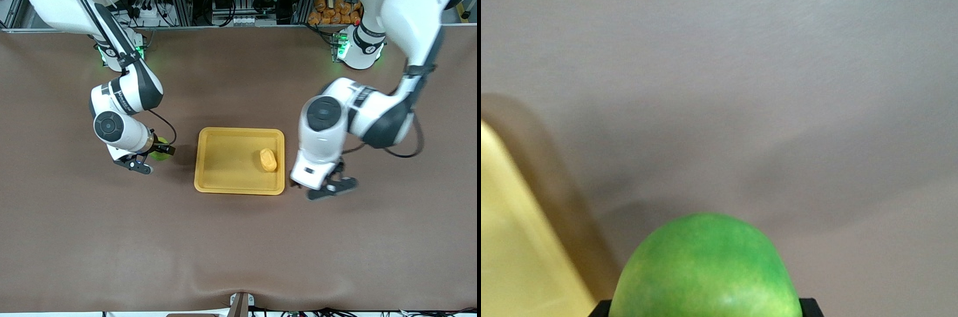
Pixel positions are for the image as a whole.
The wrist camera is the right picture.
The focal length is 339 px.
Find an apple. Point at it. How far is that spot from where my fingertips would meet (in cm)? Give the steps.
Where the fingertips would meet: pixel (708, 307), depth ~ 16.4 cm
Apple: pixel (705, 301), depth ~ 11.4 cm
Ahead = object depth - fingertip depth = 11.4 - 16.4 = -5.0 cm
Right of the fingertips ~ 0.2 cm
Down from the fingertips ~ -2.0 cm
Straight-line distance = sqrt(ahead**2 + right**2 + down**2) = sqrt((-5.0)**2 + 0.2**2 + (-2.0)**2) = 5.4 cm
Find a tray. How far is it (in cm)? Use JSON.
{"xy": [492, 262], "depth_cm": 26.9}
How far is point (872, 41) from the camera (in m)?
0.22
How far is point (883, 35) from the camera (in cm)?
22.3
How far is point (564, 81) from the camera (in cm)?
22.6
